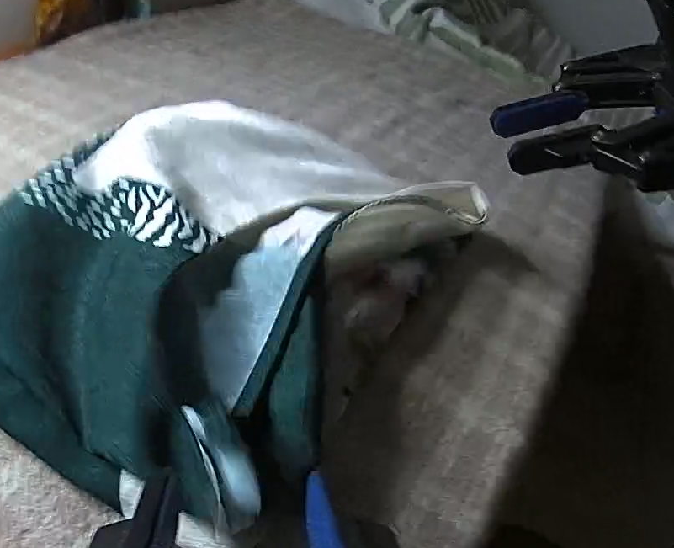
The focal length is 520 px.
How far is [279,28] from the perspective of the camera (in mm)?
602

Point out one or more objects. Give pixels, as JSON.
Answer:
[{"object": "garment", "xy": [119, 311]}]

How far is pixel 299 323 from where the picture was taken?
0.552 ft

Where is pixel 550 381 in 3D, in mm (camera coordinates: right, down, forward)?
(103, 47, 227)

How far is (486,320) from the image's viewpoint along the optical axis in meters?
0.25

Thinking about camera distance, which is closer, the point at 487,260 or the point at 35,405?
the point at 35,405

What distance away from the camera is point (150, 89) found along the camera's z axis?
0.39 meters

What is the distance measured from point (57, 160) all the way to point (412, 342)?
23.7 centimetres

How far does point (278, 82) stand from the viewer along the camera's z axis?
0.45 meters

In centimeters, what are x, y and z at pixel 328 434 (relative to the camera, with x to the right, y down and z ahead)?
(-0.2, 5.7, 17.8)

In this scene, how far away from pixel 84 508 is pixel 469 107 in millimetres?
508

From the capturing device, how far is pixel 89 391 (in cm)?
14.5

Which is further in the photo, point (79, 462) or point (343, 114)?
point (343, 114)

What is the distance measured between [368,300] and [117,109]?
0.27 m

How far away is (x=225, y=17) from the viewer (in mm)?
603

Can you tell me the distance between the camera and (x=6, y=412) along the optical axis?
145 millimetres

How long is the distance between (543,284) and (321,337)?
0.571 feet

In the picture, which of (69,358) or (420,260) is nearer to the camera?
(69,358)
